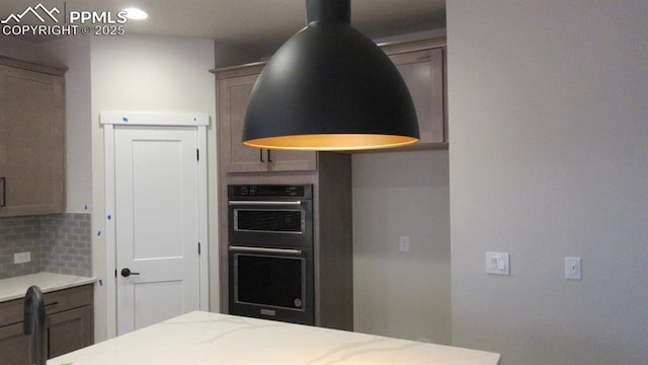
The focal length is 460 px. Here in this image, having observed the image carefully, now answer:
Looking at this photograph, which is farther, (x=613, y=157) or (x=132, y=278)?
(x=132, y=278)

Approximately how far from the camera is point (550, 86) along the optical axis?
2170mm

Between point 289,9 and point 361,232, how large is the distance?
1.65 metres

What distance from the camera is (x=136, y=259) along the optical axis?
126 inches

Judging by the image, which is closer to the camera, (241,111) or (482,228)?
(482,228)

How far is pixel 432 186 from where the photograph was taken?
3.20 m

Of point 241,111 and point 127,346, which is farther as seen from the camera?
point 241,111

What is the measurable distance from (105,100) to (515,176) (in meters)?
2.68

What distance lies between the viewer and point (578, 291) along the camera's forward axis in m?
2.11

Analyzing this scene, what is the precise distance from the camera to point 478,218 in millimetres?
2334

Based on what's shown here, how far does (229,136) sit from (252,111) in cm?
200

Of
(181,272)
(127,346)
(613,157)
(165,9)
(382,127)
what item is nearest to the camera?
(382,127)

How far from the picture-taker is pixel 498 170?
228cm

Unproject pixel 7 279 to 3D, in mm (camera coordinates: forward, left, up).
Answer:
(3191, 2201, -673)

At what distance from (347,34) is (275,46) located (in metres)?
2.39

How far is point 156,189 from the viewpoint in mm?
3250

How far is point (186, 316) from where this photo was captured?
2.11 m

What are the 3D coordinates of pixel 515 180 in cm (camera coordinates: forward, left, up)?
(224, -94, 1)

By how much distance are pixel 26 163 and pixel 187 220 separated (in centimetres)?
111

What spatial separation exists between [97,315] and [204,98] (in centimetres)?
169

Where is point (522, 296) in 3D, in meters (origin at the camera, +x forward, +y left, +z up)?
(2.23, -0.97, -0.55)

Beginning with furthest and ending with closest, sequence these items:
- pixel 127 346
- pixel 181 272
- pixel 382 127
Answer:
pixel 181 272, pixel 127 346, pixel 382 127

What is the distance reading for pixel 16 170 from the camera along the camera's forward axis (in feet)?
9.89
